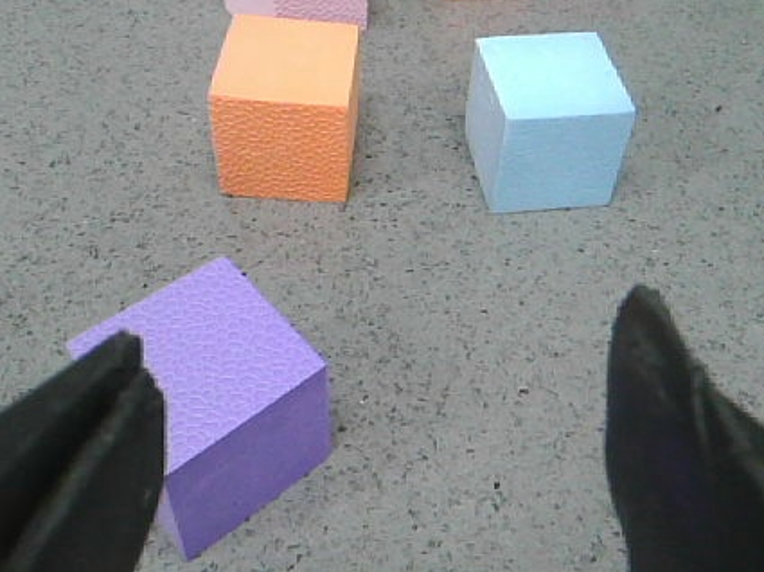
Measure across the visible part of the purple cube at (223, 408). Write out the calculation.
Real size ≈ 8.1 cm
Opposite edges: (158, 292), (274, 498)
Apparent size = sqrt((274 - 158)^2 + (498 - 292)^2) = 236 px
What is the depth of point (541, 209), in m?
0.414
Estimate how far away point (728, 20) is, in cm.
53.6
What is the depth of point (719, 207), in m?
0.422
